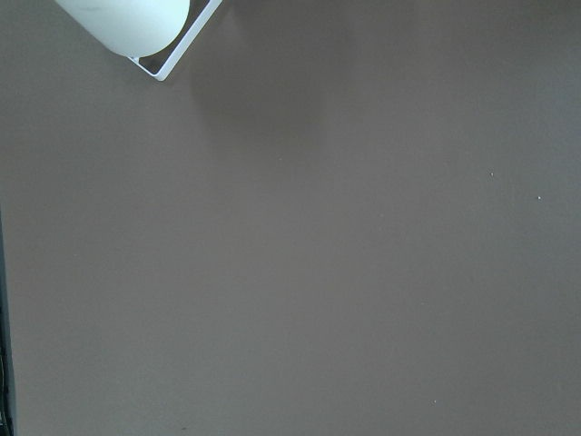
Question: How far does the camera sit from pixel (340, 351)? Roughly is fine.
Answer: 0.36 m

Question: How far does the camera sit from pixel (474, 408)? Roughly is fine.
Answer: 0.35 m

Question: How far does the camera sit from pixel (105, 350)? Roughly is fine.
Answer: 0.39 m

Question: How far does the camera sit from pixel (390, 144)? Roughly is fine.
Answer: 0.36 m

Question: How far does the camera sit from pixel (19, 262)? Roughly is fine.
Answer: 0.39 m

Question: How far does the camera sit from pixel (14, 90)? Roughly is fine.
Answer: 0.39 m

